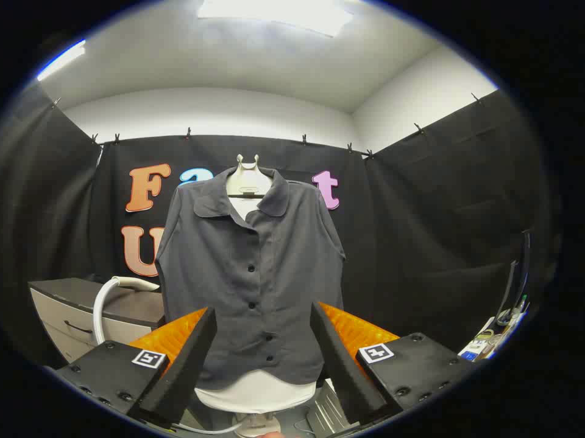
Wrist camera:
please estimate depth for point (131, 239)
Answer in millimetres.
Roughly 848 millimetres
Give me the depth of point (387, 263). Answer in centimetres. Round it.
Roughly 115 centimetres
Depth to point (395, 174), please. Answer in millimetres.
Roughly 1251 millimetres
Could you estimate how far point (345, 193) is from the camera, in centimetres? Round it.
Roughly 127 centimetres
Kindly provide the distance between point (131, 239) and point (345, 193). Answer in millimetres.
Roughly 1349 millimetres
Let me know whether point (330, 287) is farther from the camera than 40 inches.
No
